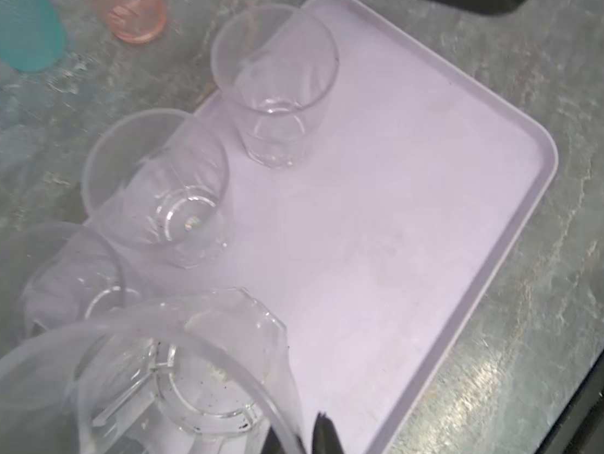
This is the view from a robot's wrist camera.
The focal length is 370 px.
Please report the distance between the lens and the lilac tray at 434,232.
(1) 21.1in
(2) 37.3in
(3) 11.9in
(3)
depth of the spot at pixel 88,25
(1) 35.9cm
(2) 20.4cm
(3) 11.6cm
(1)
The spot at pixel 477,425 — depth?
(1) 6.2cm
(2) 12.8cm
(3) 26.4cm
(3)
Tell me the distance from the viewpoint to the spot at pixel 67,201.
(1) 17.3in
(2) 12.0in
(2)
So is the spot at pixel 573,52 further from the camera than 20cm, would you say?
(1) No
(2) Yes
(2)
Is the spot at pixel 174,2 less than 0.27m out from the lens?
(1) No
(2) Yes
(1)
